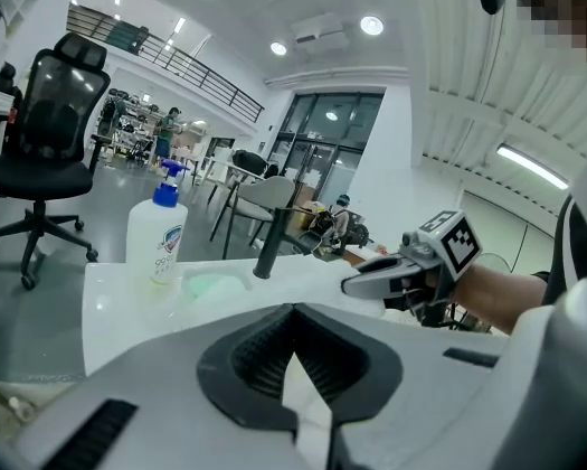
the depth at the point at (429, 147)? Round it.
It's about 253 centimeters away.
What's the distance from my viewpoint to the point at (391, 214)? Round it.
It's about 345 centimeters away.
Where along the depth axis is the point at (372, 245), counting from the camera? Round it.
Roughly 329 centimeters.
